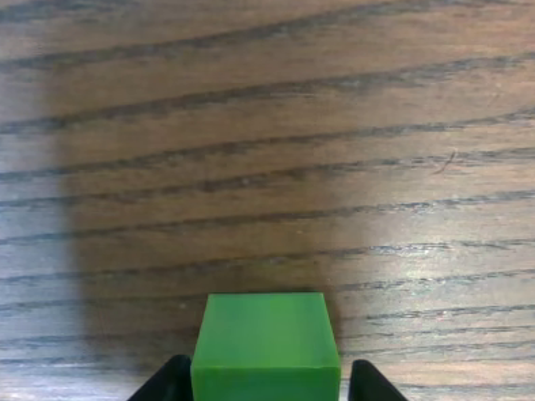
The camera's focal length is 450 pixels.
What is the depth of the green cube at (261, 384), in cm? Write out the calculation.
Actual size ≈ 2.6 cm
Edges: (193, 384), (338, 384)
Size in the image = 338 - 193 = 145 px
Depth = focal length · actual size / size in the image = 450 · 2.6 / 145 = 8.1 cm
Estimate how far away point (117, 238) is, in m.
0.10
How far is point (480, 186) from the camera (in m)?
0.10
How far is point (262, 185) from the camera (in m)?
0.10
